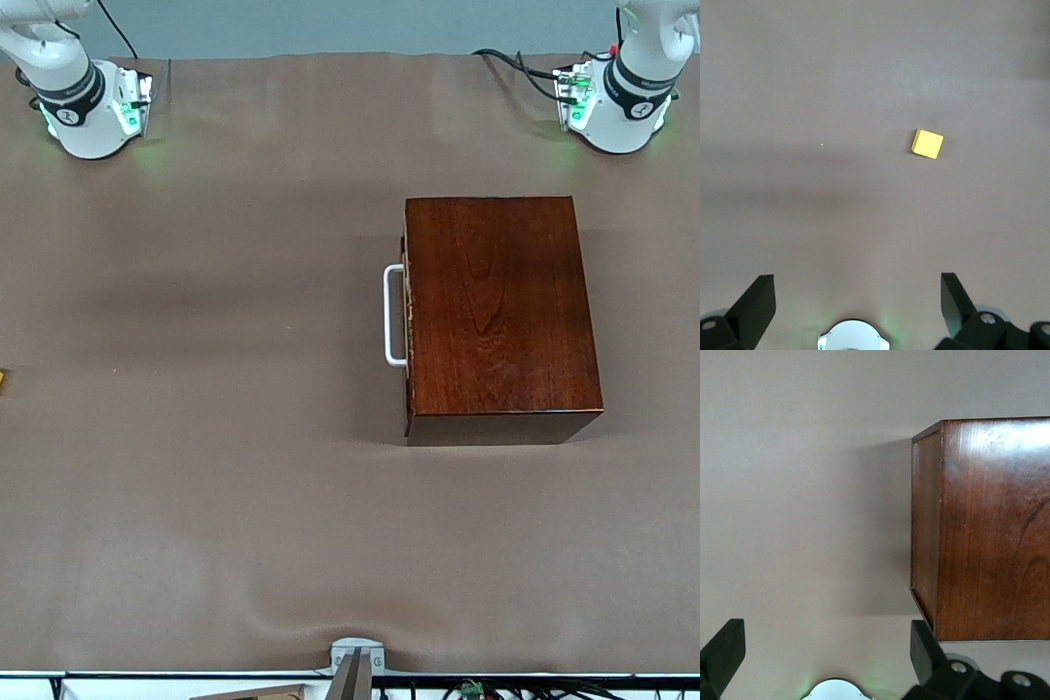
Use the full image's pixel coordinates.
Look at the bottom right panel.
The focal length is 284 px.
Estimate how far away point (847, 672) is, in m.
0.705
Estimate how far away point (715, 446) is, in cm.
61.0
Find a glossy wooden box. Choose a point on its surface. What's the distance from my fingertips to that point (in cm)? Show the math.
Where the fingertips would meet: at (827, 634), depth ≈ 16.4 cm
Glossy wooden box: at (1018, 437), depth ≈ 39.3 cm
Ahead = object depth - fingertip depth = 39.3 - 16.4 = 22.9 cm
Right of the fingertips ≈ 25.3 cm
Down from the fingertips ≈ -18.9 cm
Distance = √(ahead² + right² + down²) = √(22.9² + 25.3² + (-18.9)²) = 39.0 cm
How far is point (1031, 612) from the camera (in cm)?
43.9
